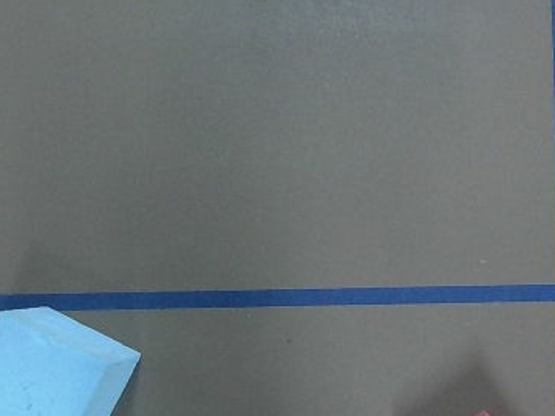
camera to pixel (112, 294) distance pls
In cm, please. Just the number. 42.7
Can you tell me which is farther away, pixel (223, 146) or the lone blue block at (44, 385)? pixel (223, 146)
I need to know: is pixel (345, 294) over 20 centimeters from the camera? yes
Pixel (34, 95) — depth, in cm? Just the number. 44.1
i need the depth for pixel (241, 268)
In cm, please. Just the number. 42.1
Depth reading at pixel (125, 402), in cm? Just the number. 42.1
Estimate how far from the lens pixel (57, 93) is. In cm, please. Just the number. 44.0
